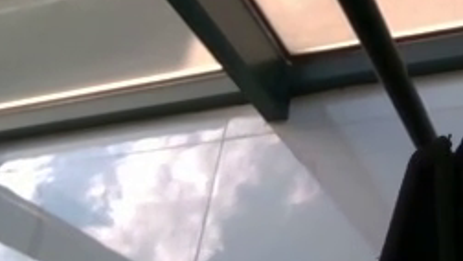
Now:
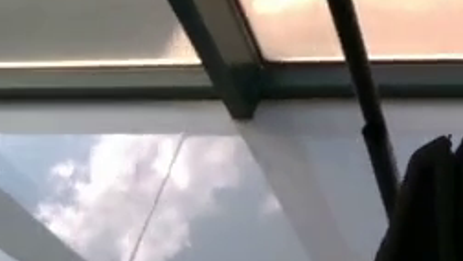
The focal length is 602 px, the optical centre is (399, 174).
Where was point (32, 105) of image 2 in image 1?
[67, 135]
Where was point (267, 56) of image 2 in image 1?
[291, 48]
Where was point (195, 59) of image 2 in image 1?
[215, 64]
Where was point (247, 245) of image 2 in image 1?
[303, 254]
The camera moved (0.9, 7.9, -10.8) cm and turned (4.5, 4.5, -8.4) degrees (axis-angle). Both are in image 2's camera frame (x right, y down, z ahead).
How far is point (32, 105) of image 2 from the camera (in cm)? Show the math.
Match in image 1: (67, 135)
Lens distortion: small
Without the rotation = (67, 135) rotated by (-4.5, -4.5, 8.4) degrees = (11, 128)
Parallax in y = 128 - 105 = 23 px
Pixels from centre = 128 - 174 = -46 px
Depth = (focal length * move down - pixels from centre * move ahead) / parallax = (602 * 7.9 - (-46) * (-10.8)) / 23 = (4755.8 - 496.8) / 23 = 4259 / 23 = 185.2 cm
